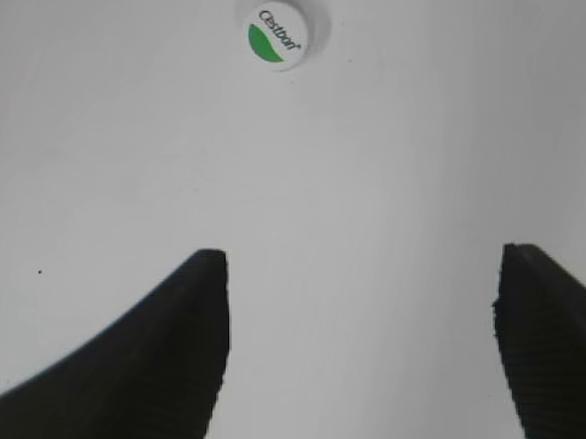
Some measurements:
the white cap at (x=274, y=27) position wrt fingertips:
Left: 4cm / up: 2cm / forward: 16cm
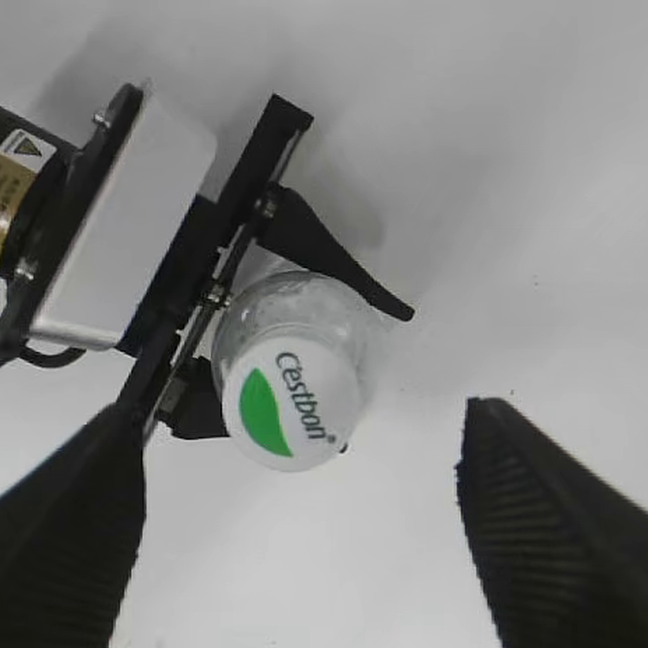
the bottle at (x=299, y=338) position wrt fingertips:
Left: 0cm / up: 0cm / forward: 4cm
